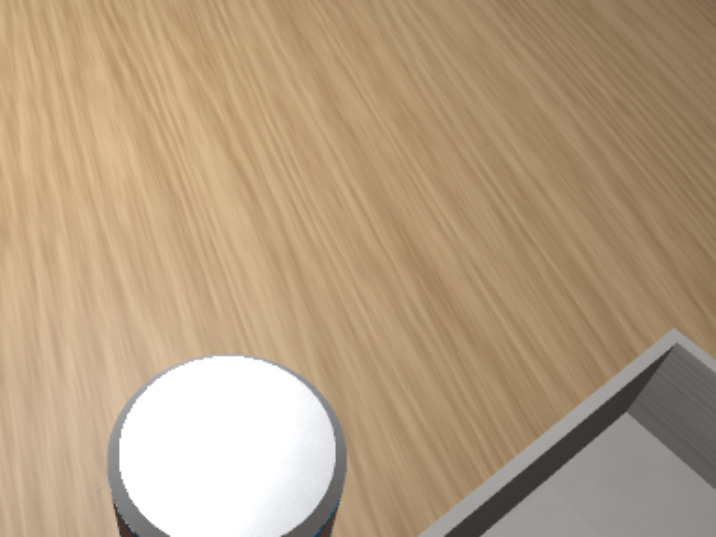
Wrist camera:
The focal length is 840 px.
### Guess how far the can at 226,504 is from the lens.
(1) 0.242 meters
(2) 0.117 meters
1

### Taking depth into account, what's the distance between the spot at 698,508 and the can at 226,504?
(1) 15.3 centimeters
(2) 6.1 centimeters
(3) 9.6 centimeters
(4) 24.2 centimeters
4

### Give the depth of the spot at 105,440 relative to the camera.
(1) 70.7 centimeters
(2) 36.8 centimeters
2

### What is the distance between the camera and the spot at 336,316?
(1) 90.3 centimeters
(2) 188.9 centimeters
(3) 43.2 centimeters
3

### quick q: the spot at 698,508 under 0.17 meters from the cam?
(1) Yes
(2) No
2

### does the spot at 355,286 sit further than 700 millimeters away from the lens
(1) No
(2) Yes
1

